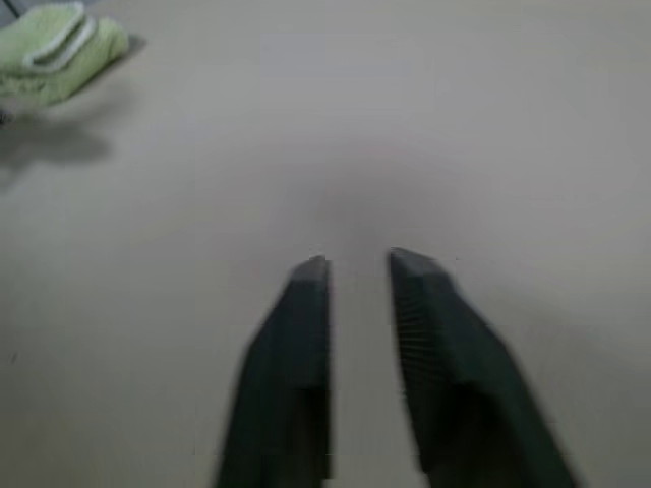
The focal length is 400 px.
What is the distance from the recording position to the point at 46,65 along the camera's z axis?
39.8cm

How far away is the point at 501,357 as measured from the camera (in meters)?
0.064

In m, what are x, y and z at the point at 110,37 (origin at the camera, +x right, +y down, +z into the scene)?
(-0.231, -0.226, 0.440)

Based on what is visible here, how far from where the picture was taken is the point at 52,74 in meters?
0.402

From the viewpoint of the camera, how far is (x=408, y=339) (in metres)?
0.080

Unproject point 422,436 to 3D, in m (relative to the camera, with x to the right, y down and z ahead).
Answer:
(0.018, 0.035, 0.073)

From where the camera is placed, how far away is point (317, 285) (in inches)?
3.10

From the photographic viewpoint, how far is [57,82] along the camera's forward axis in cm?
40.6

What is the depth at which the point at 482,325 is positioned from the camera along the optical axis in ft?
0.222

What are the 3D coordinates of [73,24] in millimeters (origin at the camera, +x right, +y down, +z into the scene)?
(-261, -230, 423)

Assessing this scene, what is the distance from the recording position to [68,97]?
0.417 metres

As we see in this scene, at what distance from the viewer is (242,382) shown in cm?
6.4
